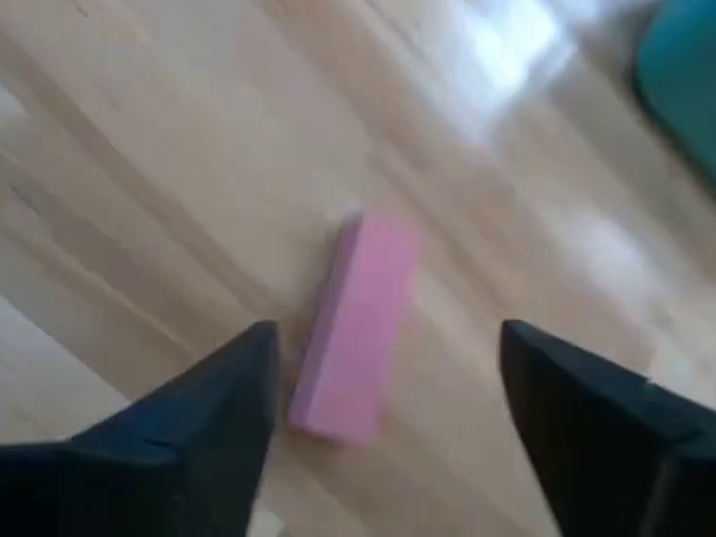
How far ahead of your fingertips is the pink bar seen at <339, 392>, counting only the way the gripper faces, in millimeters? approximately 45 mm
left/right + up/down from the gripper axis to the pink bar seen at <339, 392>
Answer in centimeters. left by 1.3 cm, then down by 4.5 cm
